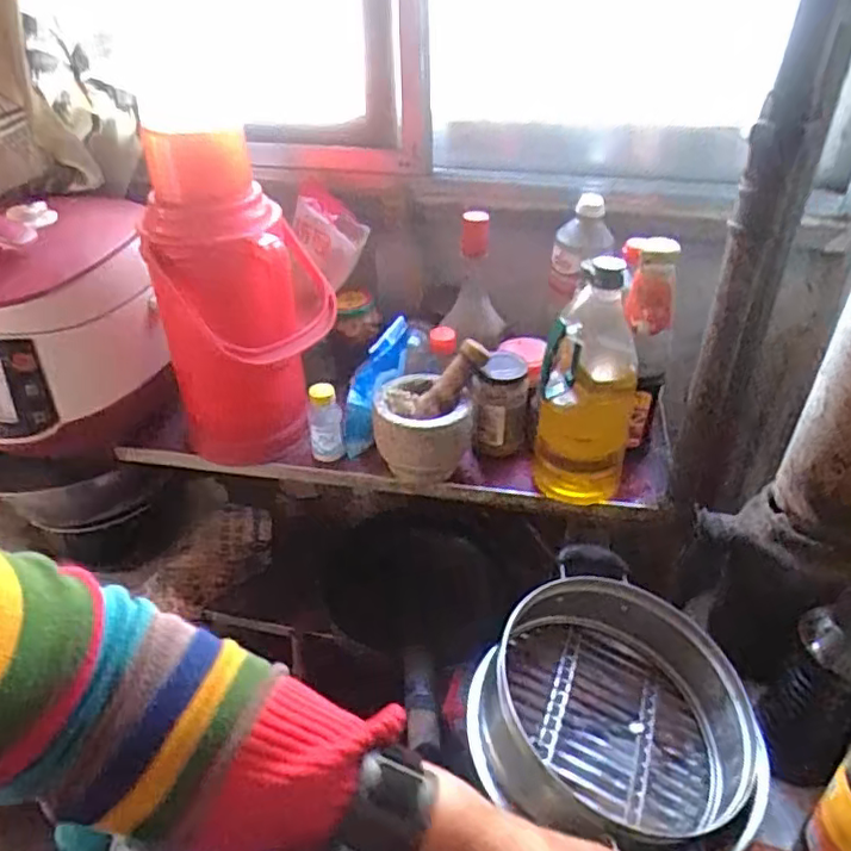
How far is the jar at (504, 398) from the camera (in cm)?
83.9
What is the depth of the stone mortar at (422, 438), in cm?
82.8
